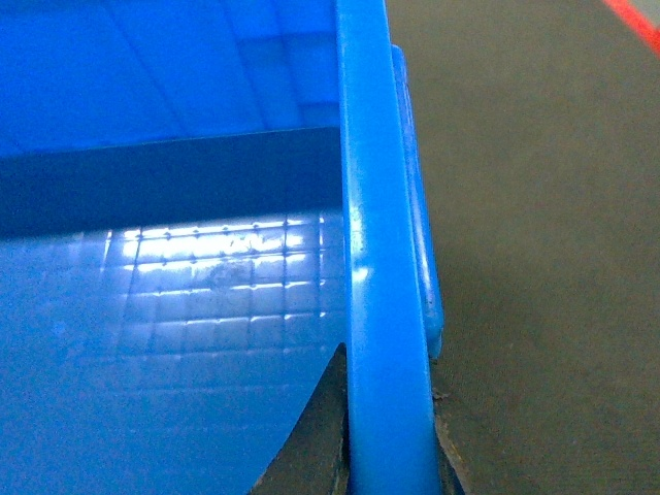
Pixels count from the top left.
Compared with the point at 91,317, is the box at 366,206 closer to the camera?
Yes.
Estimate depth: the point at 293,79. Report lengths in inches. Leave out the unit.
10.0
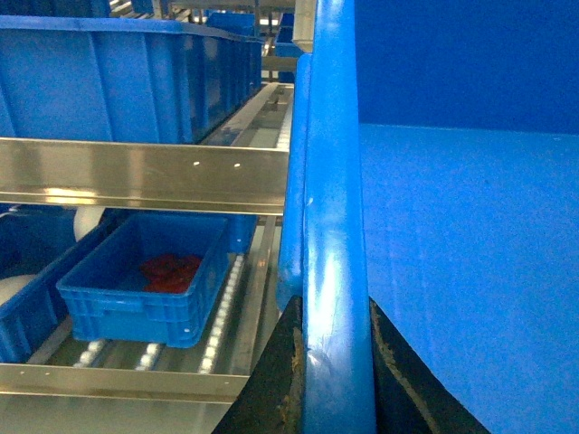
Compared with the small blue bin at 149,276, is the large blue box at 118,76 closer to the camera?
Yes.
Estimate depth: the point at 297,166. Report lengths in inches. Leave out the unit.
4.6
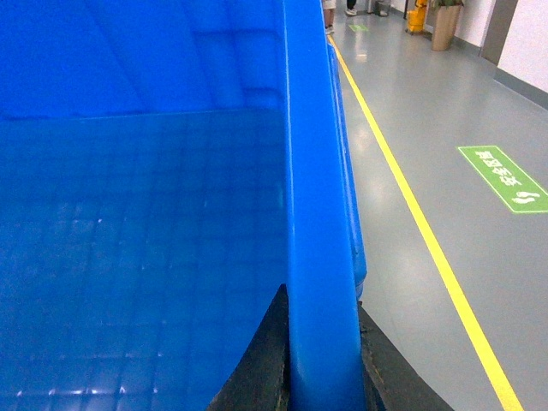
Compared with the point at 199,140, is the green floor sign at 505,179 closer to the camera?
No.
Estimate depth: the point at 332,229. Report lengths in inches. Leave out the unit.
3.4
